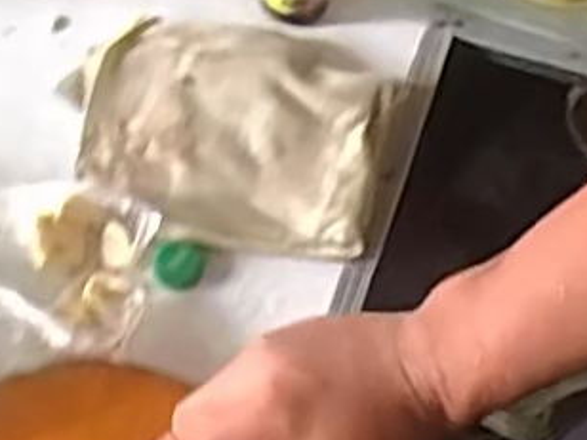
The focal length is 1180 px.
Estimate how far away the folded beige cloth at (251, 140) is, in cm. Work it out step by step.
Endpoints: (60, 85), (380, 161)
Actual span ≈ 20.5 cm
Span in the image = √((380 − 60)² + (161 − 85)²) = 329 px
Depth = focal length × actual span / span in the image = 1180 × 20.5 / 329 = 73.5 cm
